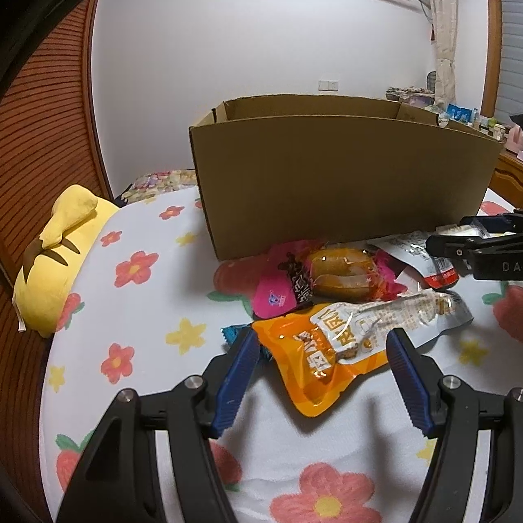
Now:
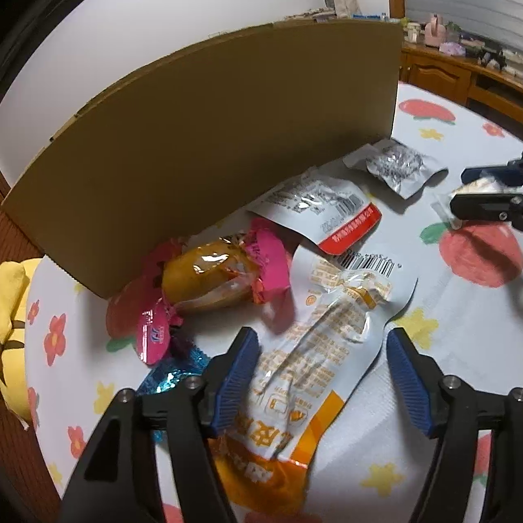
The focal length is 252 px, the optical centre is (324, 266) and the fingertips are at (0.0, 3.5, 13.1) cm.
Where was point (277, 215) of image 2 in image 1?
[395, 252]
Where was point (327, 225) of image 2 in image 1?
[430, 269]
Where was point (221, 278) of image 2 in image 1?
[361, 271]
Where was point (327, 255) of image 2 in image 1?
[429, 285]
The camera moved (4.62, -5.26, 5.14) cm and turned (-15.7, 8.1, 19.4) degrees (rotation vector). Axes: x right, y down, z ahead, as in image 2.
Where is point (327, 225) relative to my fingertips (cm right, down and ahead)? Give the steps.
Match in image 1: (430, 269)
Lens distortion: small
Corrected for the turn = (430, 269) rotated by (15.7, -8.1, -19.4) degrees = (378, 171)
Parallax in y = 171 - 225 = -54 px
Pixels from centre = 171 - 266 = -95 px
Depth = (focal length · move down - pixels from centre · move ahead) / parallax = (252 · (-5.26) - (-95) · 5.14) / (-54) = (-1325.52 - (-488.3)) / (-54) = -837.22 / (-54) = 15.5 cm
Right of the camera = (x - centre x) · depth / focal length = (327 - 324) · 15.5 / 252 = 0.2 cm
Down from the camera = (y - centre y) · depth / focal length = (225 - 266) · 15.5 / 252 = -2.5 cm
From the fingertips = (right, down, depth) - fingertips = (0.2, -2.5, 15.5) - (0.0, 3.5, 13.1) = (0.2, -6.0, 2.4) cm
Between the fingers? no
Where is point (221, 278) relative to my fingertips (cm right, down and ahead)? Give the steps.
Match in image 1: (361, 271)
Lens distortion: small
Corrected for the turn = (361, 271) rotated by (15.7, -8.1, -19.4) degrees = (314, 195)
Parallax in x = 314 - 221 = 93 px
Pixels from centre = 314 - 324 = -10 px
Depth = (focal length · move right - pixels from centre · move ahead) / parallax = (252 · 4.62 - (-10) · 5.14) / 93 = (1164.24 - (-51.4)) / 93 = 1215.64 / 93 = 13.1 cm
Right of the camera ≈ -5.7 cm
Down from the camera ≈ 0.6 cm
From the fingertips = (right, down, depth) - fingertips = (-5.7, 0.6, 13.1) - (0.0, 3.5, 13.1) = (-5.7, -2.9, 0.0) cm
Between the fingers? no
